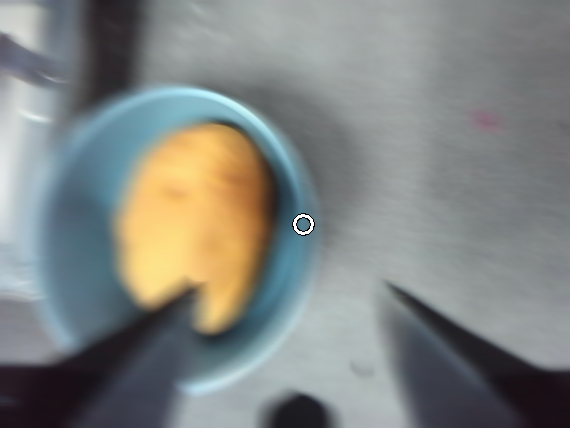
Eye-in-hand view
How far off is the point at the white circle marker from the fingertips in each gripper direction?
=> right 0.2 inches, up 0.4 inches, forward 1.4 inches
